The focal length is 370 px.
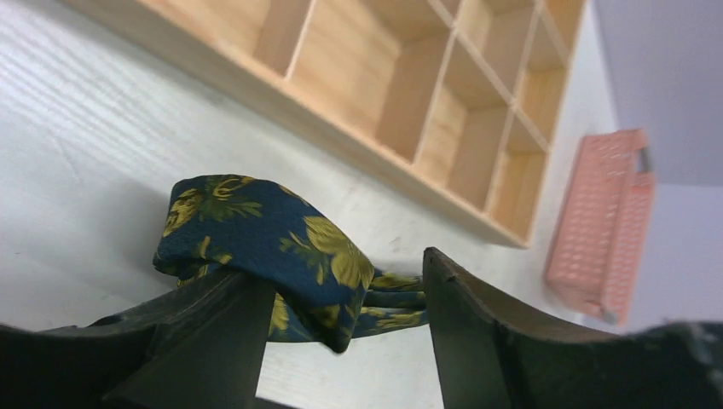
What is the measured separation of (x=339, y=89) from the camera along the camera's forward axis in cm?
25.7

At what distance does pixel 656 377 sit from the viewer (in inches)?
1.36

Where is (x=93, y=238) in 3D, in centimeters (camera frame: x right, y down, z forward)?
(-12.5, 1.4, 17.2)

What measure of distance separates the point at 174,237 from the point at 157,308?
4.6 cm

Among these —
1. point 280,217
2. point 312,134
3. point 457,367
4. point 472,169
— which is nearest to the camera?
point 457,367

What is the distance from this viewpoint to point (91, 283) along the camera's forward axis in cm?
17.3

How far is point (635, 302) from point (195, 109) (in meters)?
0.92

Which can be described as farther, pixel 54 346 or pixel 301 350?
pixel 301 350

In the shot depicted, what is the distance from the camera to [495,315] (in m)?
0.08

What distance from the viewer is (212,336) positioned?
0.286ft

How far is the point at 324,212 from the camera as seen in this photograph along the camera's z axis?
0.867 feet

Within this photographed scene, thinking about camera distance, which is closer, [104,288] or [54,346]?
[54,346]

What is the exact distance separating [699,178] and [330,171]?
94.3 cm

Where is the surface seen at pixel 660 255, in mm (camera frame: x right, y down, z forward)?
(653, 100, 790)

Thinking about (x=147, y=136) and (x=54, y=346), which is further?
(x=147, y=136)

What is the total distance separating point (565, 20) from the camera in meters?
0.45

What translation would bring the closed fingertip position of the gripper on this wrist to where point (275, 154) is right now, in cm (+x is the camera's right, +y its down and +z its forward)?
(-4.8, -5.1, 8.3)

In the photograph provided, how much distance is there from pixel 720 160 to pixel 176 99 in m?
0.99

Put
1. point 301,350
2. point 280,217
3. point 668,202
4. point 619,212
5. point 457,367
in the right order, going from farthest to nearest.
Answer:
point 668,202, point 619,212, point 301,350, point 280,217, point 457,367

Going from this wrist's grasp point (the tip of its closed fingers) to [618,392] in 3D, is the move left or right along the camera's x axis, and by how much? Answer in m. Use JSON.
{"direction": "right", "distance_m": 0.033}

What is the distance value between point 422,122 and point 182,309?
0.21 m

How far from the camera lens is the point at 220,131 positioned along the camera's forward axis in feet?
0.68

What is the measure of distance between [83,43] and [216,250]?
126 mm

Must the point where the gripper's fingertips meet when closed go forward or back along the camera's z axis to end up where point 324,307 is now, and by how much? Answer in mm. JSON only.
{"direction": "back", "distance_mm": 23}

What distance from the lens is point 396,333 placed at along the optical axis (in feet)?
1.10

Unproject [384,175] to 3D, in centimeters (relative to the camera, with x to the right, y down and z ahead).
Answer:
(1.8, -2.5, 27.3)

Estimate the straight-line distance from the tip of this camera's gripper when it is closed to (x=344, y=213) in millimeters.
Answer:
129
